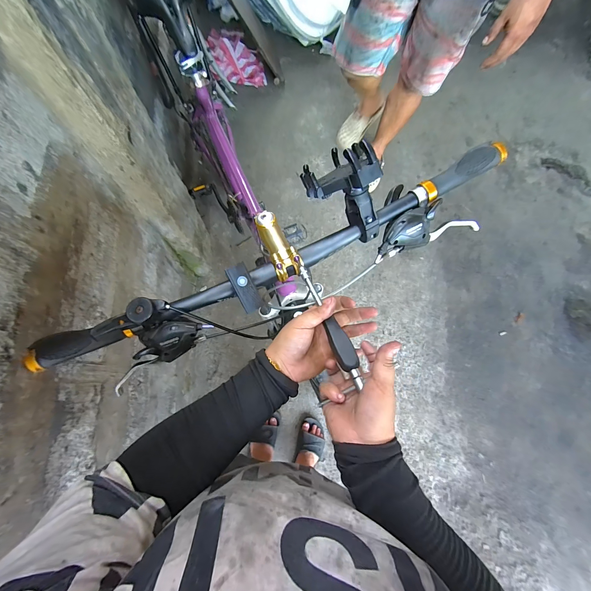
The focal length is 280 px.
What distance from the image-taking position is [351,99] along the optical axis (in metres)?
1.651

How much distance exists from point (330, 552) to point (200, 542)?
97mm

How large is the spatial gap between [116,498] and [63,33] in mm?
685

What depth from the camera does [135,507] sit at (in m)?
0.234

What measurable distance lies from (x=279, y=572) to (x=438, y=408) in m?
1.279

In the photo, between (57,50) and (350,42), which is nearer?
(57,50)

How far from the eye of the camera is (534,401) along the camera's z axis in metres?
1.270

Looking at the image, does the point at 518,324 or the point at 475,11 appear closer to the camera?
the point at 475,11

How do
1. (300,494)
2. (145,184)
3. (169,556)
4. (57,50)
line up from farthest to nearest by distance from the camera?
(145,184) → (57,50) → (300,494) → (169,556)

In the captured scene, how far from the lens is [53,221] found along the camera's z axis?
49.9 cm

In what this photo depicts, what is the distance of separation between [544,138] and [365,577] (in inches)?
92.56

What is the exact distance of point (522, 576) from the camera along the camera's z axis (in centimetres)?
106.9

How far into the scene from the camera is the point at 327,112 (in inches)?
62.58

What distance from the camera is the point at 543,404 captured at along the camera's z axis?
1272 millimetres

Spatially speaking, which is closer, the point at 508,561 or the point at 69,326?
the point at 69,326

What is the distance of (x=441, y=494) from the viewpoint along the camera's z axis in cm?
115.6

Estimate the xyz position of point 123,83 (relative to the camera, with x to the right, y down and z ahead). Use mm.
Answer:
(-391, -480, 628)

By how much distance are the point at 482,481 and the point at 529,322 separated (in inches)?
29.82

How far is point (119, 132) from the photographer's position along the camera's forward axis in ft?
2.009

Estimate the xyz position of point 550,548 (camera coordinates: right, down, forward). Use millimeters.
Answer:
(1004, 999, 1082)

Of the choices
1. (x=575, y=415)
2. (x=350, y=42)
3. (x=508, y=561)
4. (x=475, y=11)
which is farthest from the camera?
(x=575, y=415)

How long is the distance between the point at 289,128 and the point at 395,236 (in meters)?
1.435

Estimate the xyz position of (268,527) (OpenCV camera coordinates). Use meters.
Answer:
(-0.020, 0.176, 0.205)
